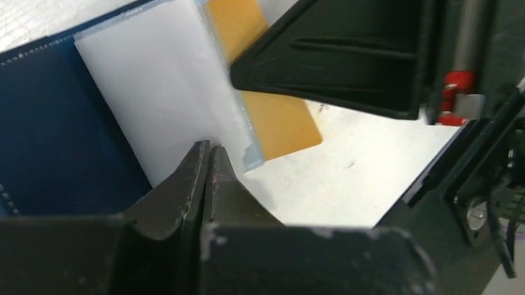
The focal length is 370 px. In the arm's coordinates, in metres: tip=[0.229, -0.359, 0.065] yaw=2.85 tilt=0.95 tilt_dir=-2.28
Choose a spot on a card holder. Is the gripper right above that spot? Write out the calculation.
Card holder: at (24, 116)
Spot straight below the gripper: (169, 139)
Gap right in the image ~ -0.067 m
Gap up in the image ~ 0.014 m
Image right, in the arm's axes = (cos(yaw), sin(yaw)) = (cos(2.85), sin(2.85)) = (-0.958, 0.287)
Image up, in the arm's axes = (-sin(yaw), cos(yaw)) = (-0.287, -0.958)
Move = gap right * image right + gap up * image up = -0.067 * (-0.958, 0.287) + 0.014 * (-0.287, -0.958) = (0.060, -0.033) m
New position = tip + move = (0.229, -0.359) + (0.060, -0.033) = (0.289, -0.392) m
Length of the move = sqrt(0.060**2 + (-0.033)**2) = 0.068 m
Lined up (within 0.02 m)? 0.068 >= 0.02, so no
